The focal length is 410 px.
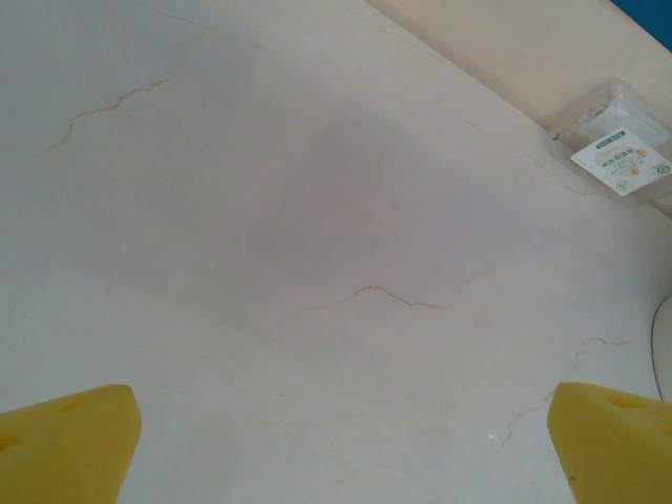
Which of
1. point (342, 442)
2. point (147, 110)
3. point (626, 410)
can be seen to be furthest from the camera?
point (147, 110)

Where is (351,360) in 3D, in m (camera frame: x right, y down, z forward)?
(0.010, 0.074, 0.280)

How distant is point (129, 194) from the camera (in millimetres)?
255

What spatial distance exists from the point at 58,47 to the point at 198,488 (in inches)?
11.30

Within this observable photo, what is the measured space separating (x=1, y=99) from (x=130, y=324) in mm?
156

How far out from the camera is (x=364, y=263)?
0.312 metres

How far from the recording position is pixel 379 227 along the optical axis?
0.329 metres

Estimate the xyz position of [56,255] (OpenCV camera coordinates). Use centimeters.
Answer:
(-15.6, 0.2, 22.7)

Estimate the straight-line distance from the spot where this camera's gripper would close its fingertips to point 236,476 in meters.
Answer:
0.171

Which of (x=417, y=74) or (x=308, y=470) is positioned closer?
(x=308, y=470)

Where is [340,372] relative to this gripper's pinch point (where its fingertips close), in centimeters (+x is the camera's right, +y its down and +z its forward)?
(0.1, 4.5, 18.0)

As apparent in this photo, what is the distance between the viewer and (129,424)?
0.091 meters

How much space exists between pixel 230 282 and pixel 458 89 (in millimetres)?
324

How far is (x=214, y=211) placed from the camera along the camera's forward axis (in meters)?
0.275

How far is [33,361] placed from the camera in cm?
20.7

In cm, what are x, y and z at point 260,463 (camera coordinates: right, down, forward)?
(-4.3, 12.1, 23.5)

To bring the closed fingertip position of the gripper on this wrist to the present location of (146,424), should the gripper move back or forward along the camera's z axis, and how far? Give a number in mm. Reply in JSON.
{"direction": "forward", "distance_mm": 124}

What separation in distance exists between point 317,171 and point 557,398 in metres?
0.258

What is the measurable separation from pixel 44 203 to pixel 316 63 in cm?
24.1

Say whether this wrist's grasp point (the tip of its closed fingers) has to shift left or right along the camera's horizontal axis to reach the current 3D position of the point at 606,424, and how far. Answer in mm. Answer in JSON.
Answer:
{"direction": "right", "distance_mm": 48}

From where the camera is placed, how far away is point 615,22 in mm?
379

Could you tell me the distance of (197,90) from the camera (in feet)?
0.991

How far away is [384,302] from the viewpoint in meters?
0.307

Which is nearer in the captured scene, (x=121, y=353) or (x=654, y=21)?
(x=121, y=353)

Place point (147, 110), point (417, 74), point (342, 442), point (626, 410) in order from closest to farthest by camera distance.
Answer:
point (626, 410), point (342, 442), point (147, 110), point (417, 74)

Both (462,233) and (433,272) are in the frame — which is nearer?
(433,272)

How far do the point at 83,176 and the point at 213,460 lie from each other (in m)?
0.183
